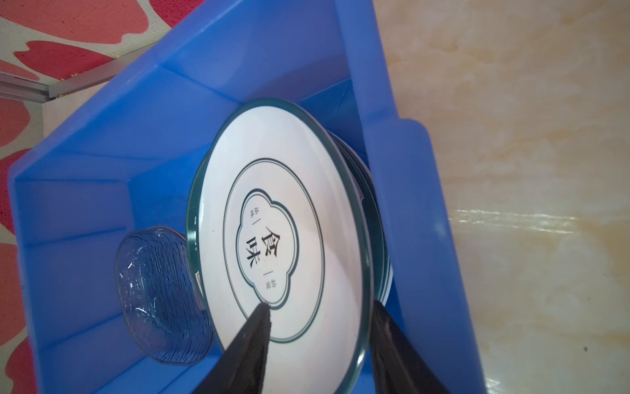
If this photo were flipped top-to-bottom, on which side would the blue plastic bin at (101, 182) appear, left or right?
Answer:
left
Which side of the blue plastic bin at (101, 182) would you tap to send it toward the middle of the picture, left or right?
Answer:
left
